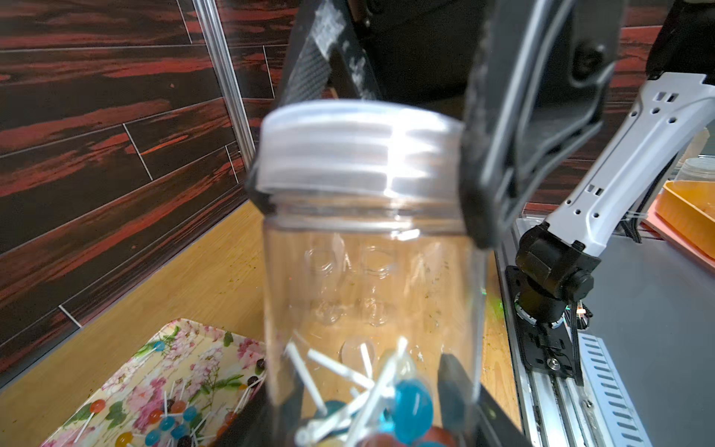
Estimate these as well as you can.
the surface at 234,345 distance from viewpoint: 39.2 centimeters
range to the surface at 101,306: 46.5 centimeters
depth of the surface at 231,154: 72.0 centimeters
